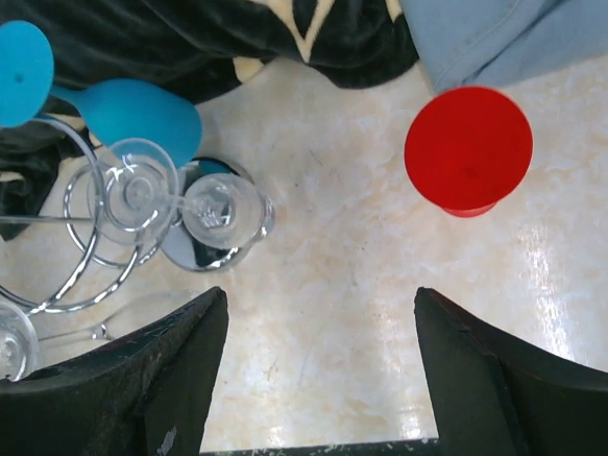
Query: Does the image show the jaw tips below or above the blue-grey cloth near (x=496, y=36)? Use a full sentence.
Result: In the image, the jaw tips are below the blue-grey cloth near (x=496, y=36).
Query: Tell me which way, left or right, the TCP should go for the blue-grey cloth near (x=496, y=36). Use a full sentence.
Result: Measured against the claw, the blue-grey cloth near (x=496, y=36) lies right.
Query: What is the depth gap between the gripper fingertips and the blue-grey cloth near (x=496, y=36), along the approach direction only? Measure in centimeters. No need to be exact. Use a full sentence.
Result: For the fingertips to be even with the blue-grey cloth near (x=496, y=36), the arm must advance 31 cm.
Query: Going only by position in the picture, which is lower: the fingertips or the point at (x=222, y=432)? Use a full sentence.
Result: In the picture, the point at (x=222, y=432) appears lower than the fingertips.
